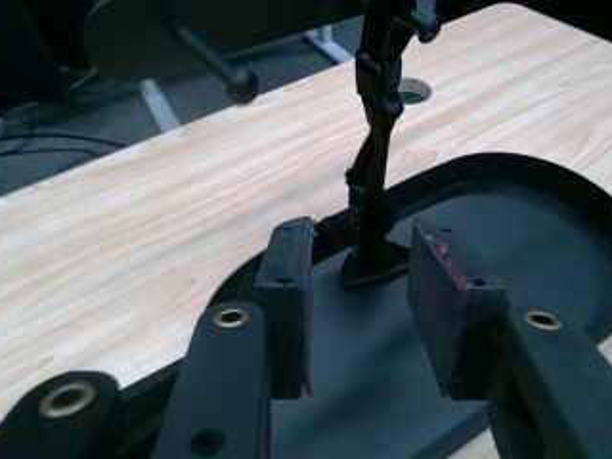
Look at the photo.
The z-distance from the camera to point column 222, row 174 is 14.1 inches.
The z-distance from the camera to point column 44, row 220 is 13.3 inches.
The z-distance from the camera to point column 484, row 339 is 2.9 inches.
